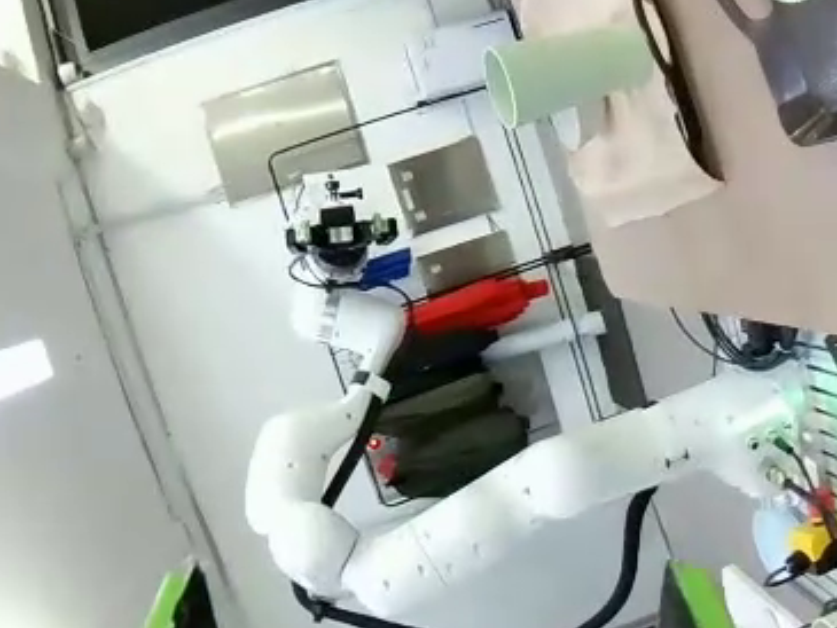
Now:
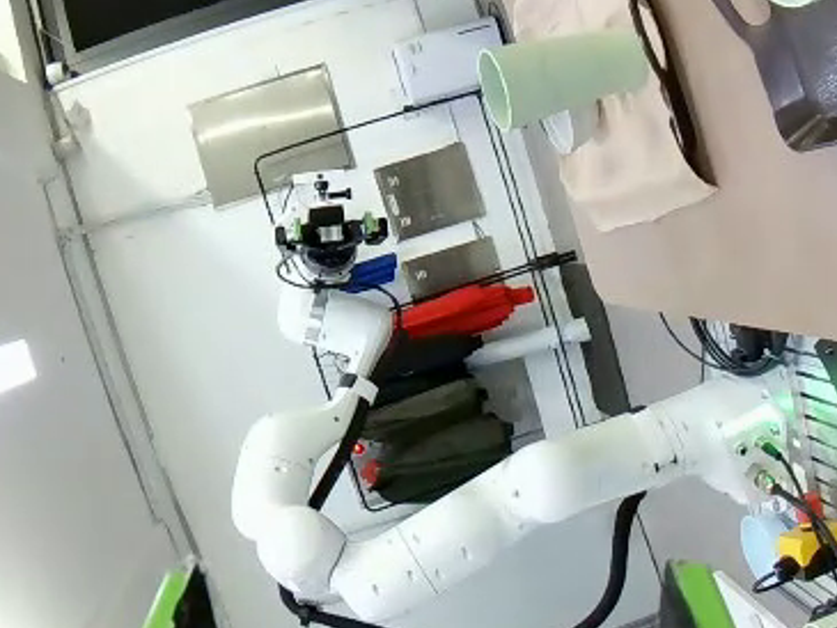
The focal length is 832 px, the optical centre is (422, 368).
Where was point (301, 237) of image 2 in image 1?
[311, 238]
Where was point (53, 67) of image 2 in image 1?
[66, 67]
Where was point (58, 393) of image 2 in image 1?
[74, 392]
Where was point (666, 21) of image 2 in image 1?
[670, 16]
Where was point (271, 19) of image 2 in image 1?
[283, 16]
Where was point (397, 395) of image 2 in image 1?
[413, 390]
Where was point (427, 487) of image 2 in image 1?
[444, 481]
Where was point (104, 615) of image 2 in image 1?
[121, 612]
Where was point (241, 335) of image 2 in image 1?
[257, 332]
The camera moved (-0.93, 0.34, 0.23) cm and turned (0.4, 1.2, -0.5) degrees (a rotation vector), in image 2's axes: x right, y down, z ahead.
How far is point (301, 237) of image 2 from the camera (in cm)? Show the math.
Match in image 1: (311, 238)
Lens distortion: small
Corrected for the turn = (311, 238) rotated by (-0.4, -1.2, 0.5) degrees = (294, 243)
Disparity in x = 294 - 301 = -7 px, too small to triangulate
Depth ≈ 118.9 cm
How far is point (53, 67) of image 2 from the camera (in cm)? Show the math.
Match in image 1: (66, 67)
Lens distortion: too large to triangulate
Depth ≈ 419.3 cm
